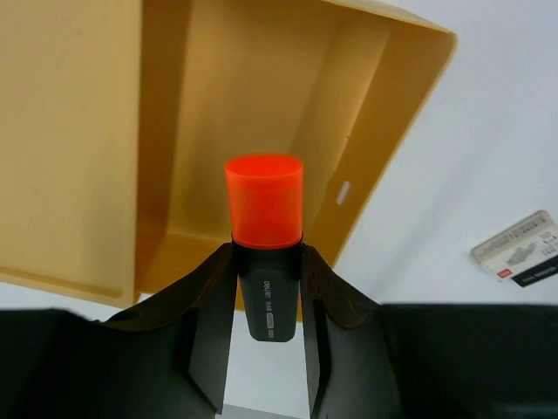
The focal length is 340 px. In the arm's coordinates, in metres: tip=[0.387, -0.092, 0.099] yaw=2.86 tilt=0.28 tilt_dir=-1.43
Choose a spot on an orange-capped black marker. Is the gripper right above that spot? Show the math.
Orange-capped black marker: at (265, 230)
Going straight down, the gripper lands at: (266, 252)
Gap right in the image ≈ 0.003 m
Gap up in the image ≈ 0.025 m
Image right, in the arm's axes = (cos(yaw), sin(yaw)) = (cos(2.86), sin(2.86)) = (-0.961, 0.278)
Image up, in the arm's axes = (-sin(yaw), cos(yaw)) = (-0.278, -0.961)
Move = gap right × image right + gap up × image up = 0.003 × (-0.961, 0.278) + 0.025 × (-0.278, -0.961) = (-0.010, -0.023) m
New position = tip + move = (0.387, -0.092) + (-0.010, -0.023) = (0.377, -0.115) m
Distance to move = √((-0.010)² + (-0.023)²) = 0.025 m
Lined up (within 0.02 m)? 0.025 ≥ 0.02, so no
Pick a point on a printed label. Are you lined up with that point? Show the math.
Printed label: at (519, 247)
Going straight down, the gripper lands at: (266, 252)
Gap right in the image ≈ 0.163 m
Gap up in the image ≈ -0.057 m
Image right, in the arm's axes = (cos(yaw), sin(yaw)) = (cos(2.86), sin(2.86)) = (-0.961, 0.278)
Image up, in the arm's axes = (-sin(yaw), cos(yaw)) = (-0.278, -0.961)
Move = gap right × image right + gap up × image up = 0.163 × (-0.961, 0.278) + (-0.057) × (-0.278, -0.961) = (-0.141, 0.100) m
New position = tip + move = (0.387, -0.092) + (-0.141, 0.100) = (0.246, 0.008) m
Distance to move = √((-0.141)² + 0.100²) = 0.173 m
Lined up (within 0.02 m)? 0.173 ≥ 0.02, so no
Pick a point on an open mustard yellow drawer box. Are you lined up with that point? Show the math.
Open mustard yellow drawer box: at (218, 131)
Going straight down, the gripper lands at: (266, 252)
Gap right in the image ≈ -0.041 m
Gap up in the image ≈ 0.019 m
Image right, in the arm's axes = (cos(yaw), sin(yaw)) = (cos(2.86), sin(2.86)) = (-0.961, 0.278)
Image up, in the arm's axes = (-sin(yaw), cos(yaw)) = (-0.278, -0.961)
Move = gap right × image right + gap up × image up = -0.041 × (-0.961, 0.278) + 0.019 × (-0.278, -0.961) = (0.034, -0.030) m
New position = tip + move = (0.387, -0.092) + (0.034, -0.030) = (0.421, -0.122) m
Distance to move = √(0.034² + (-0.030)²) = 0.045 m
Lined up (within 0.02 m)? 0.045 ≥ 0.02, so no
